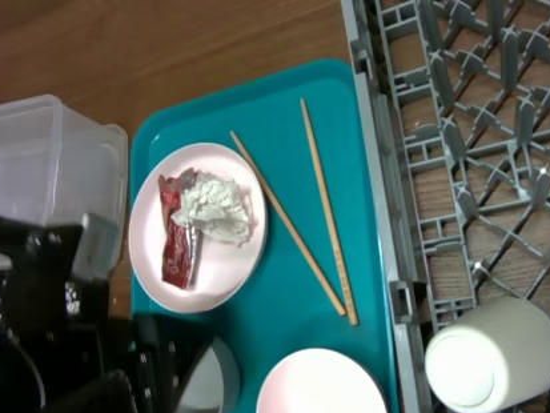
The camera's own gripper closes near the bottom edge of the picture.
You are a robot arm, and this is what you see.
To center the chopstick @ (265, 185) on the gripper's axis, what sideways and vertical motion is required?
left by 7.9 centimetres and down by 6.9 centimetres
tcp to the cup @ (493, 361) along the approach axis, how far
13.0 centimetres
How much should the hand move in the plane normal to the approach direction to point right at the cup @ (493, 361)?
right by 9.1 centimetres and down by 10.1 centimetres
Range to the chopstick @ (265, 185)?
46.0 centimetres
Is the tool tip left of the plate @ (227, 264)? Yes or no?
no
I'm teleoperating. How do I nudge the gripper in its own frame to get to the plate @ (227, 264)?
left by 12.1 centimetres, down by 14.8 centimetres and forward by 33.8 centimetres
